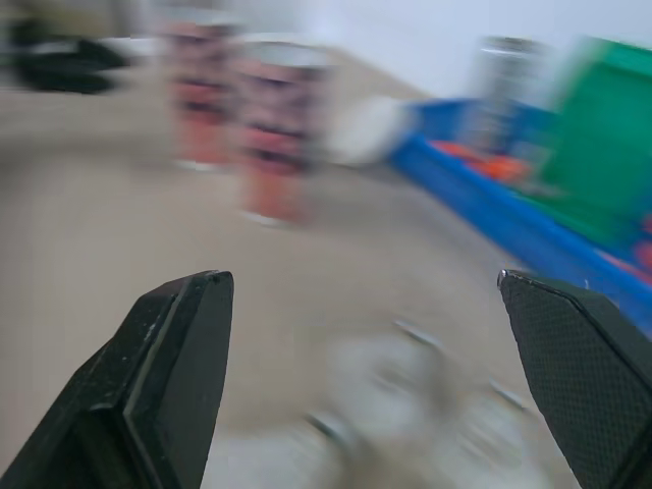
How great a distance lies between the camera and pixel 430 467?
8.41 inches

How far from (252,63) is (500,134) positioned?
326mm

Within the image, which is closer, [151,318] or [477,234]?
[151,318]

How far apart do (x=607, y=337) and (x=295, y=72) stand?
0.274 meters

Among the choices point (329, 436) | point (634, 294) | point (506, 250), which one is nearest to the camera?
point (329, 436)

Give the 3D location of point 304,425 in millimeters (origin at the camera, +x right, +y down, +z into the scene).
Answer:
(-14, 101, 221)

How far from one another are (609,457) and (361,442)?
0.574 ft

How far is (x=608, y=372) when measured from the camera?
0.064 metres

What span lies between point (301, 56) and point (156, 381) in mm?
286

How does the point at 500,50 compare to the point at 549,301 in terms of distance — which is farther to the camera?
the point at 500,50

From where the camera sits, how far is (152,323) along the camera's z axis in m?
0.067

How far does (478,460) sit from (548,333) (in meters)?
0.174

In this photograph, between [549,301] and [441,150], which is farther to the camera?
[441,150]

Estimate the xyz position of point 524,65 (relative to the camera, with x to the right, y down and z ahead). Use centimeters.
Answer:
(21.3, -19.4, 43.8)

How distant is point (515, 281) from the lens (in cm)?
9.5

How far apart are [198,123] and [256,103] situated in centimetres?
11.7

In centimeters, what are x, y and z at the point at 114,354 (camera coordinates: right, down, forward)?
(-3.3, 1.7, 6.1)

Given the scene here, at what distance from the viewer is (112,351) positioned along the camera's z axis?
2.40 inches

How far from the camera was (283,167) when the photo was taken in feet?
1.114

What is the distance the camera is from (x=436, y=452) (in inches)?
8.62

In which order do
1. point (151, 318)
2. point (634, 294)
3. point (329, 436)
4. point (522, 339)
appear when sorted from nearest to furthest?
point (151, 318)
point (522, 339)
point (329, 436)
point (634, 294)

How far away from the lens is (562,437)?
7.6 cm

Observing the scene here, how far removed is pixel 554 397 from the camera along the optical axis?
78 millimetres
